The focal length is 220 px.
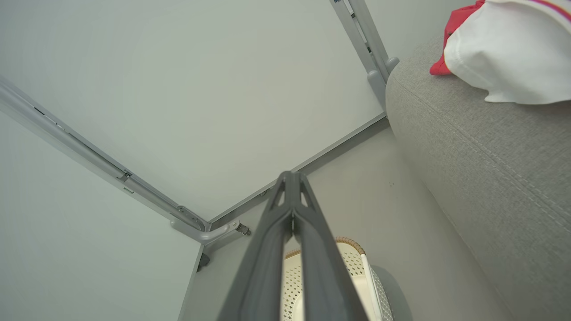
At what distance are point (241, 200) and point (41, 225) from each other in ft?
2.10

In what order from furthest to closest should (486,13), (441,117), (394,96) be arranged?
1. (394,96)
2. (441,117)
3. (486,13)

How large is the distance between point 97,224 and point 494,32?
0.97 m

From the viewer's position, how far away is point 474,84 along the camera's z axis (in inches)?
9.02

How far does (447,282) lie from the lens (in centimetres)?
41.4

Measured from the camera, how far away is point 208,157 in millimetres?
868

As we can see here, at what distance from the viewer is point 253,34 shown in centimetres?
64.0

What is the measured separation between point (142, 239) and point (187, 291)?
252 mm

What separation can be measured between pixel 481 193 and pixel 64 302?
0.87 metres

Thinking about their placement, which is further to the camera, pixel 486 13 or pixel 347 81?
pixel 347 81

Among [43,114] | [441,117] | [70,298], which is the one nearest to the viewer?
[441,117]

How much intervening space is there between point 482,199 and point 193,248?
0.96 metres

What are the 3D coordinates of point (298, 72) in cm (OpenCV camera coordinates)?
(4.6, -28.1, 70.3)

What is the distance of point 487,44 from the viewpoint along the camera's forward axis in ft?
0.64

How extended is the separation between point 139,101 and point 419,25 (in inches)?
36.42

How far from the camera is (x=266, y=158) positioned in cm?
88.1

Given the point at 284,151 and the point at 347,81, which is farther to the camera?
the point at 284,151

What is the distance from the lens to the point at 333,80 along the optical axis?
720 mm

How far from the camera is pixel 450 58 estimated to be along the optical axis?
231 mm

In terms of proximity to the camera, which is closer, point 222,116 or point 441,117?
point 441,117

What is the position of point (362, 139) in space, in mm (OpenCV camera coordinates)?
(315, -81, 873)

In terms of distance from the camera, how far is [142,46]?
0.64 metres

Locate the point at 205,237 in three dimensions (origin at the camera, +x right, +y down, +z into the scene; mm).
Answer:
(-336, 334, 933)
